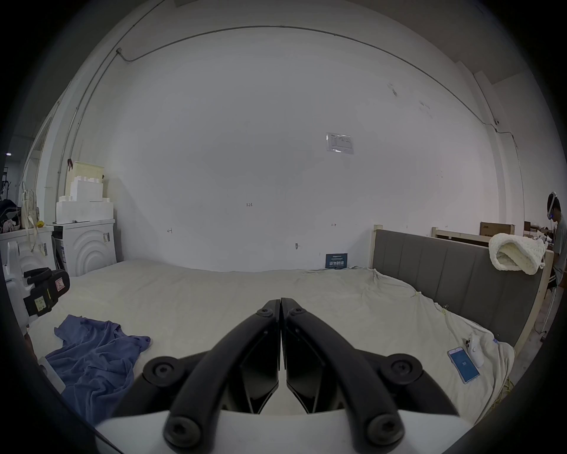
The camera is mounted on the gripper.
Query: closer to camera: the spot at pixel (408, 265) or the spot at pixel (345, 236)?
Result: The spot at pixel (408, 265).
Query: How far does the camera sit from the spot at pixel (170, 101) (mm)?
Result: Approximately 1017 millimetres.
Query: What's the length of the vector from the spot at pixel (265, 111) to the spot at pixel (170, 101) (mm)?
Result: Approximately 943 millimetres.
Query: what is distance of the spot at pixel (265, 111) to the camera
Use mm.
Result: Approximately 1101 millimetres.
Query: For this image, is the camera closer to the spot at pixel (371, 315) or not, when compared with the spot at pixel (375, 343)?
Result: No.
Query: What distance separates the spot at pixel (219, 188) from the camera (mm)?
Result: Approximately 1126 millimetres.
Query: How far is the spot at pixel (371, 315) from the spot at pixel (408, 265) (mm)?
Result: Approximately 410 millimetres.
